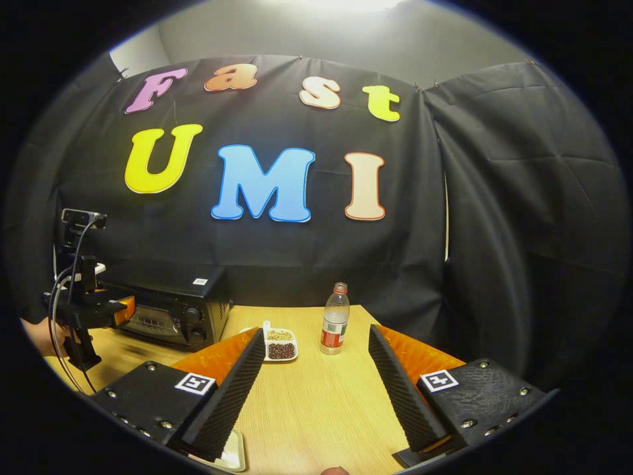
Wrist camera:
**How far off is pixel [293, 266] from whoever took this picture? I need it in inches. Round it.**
Pixel [293, 266] sits about 28 inches away.

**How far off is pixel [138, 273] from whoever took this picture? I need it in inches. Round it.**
Pixel [138, 273] sits about 16 inches away.

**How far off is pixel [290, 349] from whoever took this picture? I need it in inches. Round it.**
Pixel [290, 349] sits about 18 inches away.

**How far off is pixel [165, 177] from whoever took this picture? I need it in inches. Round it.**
Pixel [165, 177] sits about 23 inches away.

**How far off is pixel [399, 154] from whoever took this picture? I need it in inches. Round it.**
Pixel [399, 154] sits about 31 inches away.

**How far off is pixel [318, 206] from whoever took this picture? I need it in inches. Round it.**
Pixel [318, 206] sits about 29 inches away.

